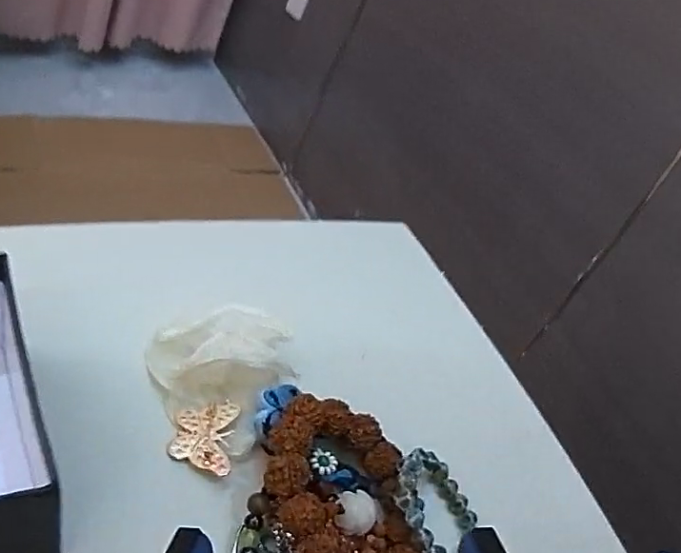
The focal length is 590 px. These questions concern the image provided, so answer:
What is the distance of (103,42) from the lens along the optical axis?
1.487 meters

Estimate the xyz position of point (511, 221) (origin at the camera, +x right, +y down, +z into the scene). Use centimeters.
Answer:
(24.2, -8.4, 81.2)

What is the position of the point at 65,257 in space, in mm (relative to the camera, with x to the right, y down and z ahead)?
(-154, -16, 306)

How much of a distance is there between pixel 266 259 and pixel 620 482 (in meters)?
0.545

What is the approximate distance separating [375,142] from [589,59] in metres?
0.468

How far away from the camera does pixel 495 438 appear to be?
320mm

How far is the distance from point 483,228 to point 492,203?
42 millimetres

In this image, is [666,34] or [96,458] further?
[666,34]

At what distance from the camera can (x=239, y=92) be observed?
159.1 cm

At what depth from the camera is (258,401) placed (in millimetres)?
278

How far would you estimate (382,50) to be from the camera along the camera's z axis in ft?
3.476

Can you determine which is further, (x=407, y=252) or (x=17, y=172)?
(x=17, y=172)

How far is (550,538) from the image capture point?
27.7cm

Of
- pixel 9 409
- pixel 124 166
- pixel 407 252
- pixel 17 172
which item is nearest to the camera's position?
pixel 9 409

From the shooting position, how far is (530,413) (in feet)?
1.137

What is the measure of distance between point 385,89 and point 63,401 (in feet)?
3.064

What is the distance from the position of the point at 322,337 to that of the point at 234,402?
8.1cm

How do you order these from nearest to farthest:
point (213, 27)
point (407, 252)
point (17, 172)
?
1. point (407, 252)
2. point (17, 172)
3. point (213, 27)

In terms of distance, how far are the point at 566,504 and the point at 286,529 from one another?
0.177m

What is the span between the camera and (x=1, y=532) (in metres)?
0.152

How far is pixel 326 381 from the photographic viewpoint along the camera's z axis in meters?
0.308

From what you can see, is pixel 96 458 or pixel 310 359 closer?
pixel 96 458

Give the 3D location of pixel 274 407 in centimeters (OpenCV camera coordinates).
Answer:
(-3.0, 6.0, 26.4)
